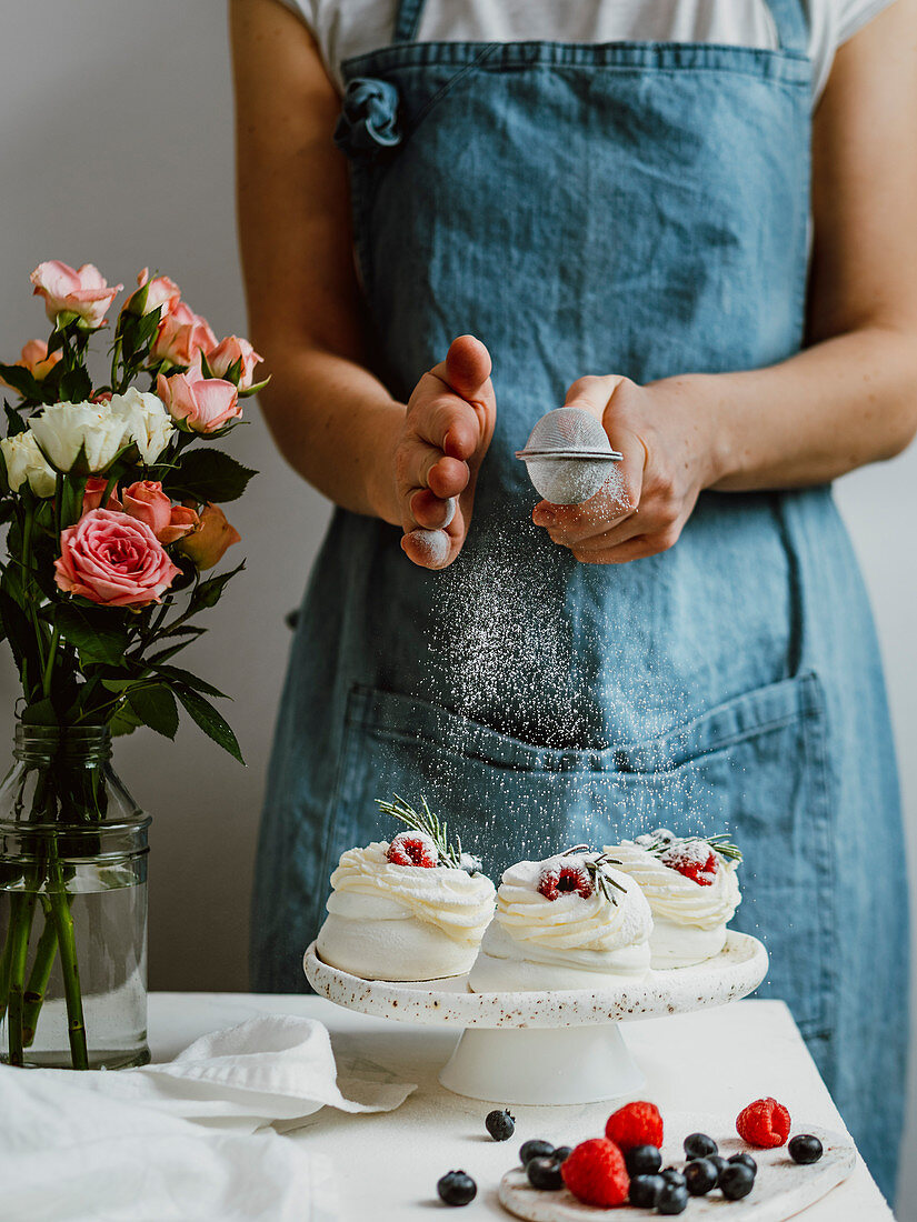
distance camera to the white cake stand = 1.0 m
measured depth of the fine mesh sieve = 1.1 m
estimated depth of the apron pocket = 1.3 m
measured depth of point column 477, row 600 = 1.3 m
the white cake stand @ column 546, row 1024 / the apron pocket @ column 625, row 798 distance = 0.3 m
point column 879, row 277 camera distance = 1.4 m
